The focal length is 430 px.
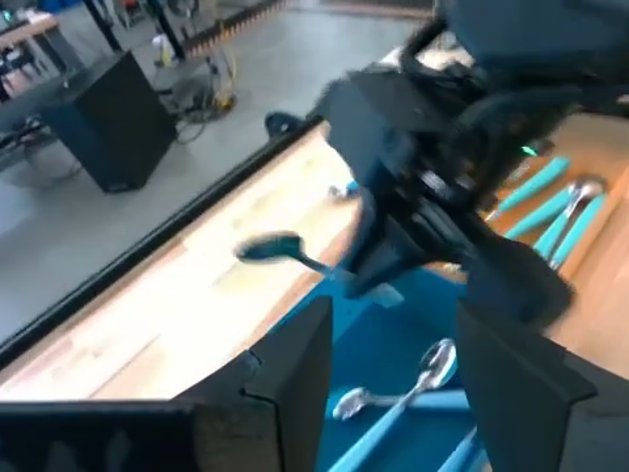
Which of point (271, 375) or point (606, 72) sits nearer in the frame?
point (271, 375)

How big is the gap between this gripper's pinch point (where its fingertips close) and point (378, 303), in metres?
0.314

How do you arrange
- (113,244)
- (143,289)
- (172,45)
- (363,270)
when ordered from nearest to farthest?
(363,270) < (143,289) < (113,244) < (172,45)

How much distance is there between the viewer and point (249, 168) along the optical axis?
658 mm

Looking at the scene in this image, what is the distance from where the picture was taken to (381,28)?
3.334 meters

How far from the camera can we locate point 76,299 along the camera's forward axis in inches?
21.93

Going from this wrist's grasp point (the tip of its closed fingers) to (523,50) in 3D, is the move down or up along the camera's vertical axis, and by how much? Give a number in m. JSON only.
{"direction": "up", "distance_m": 0.090}

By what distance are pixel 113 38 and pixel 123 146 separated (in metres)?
1.135

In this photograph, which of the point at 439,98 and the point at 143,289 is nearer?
the point at 439,98

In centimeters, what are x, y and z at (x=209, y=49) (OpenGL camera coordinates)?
(-90.9, 162.7, -380.2)

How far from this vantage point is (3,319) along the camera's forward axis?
2.054 m

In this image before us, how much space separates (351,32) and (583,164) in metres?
3.385

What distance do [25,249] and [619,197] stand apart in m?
2.767

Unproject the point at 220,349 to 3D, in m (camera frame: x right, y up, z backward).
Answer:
(-0.095, -0.116, -0.445)

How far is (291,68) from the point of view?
323.4cm

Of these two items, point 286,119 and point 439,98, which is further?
point 286,119

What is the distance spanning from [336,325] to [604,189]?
319 millimetres

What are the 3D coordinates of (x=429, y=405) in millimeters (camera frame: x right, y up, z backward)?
(91, -135, -328)

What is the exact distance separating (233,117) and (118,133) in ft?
2.477

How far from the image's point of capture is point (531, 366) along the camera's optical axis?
65 millimetres

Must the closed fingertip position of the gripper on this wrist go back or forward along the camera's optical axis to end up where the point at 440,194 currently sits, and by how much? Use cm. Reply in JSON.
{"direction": "forward", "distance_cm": 10.6}

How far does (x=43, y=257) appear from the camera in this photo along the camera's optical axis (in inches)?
91.90

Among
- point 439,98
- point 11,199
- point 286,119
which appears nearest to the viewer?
point 439,98

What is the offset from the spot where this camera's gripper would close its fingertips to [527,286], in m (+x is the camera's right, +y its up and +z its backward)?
(0.075, -0.003, -0.074)

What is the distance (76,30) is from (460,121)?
3.703 m

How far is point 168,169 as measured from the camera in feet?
8.665

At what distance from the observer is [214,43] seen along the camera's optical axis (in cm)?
394.3
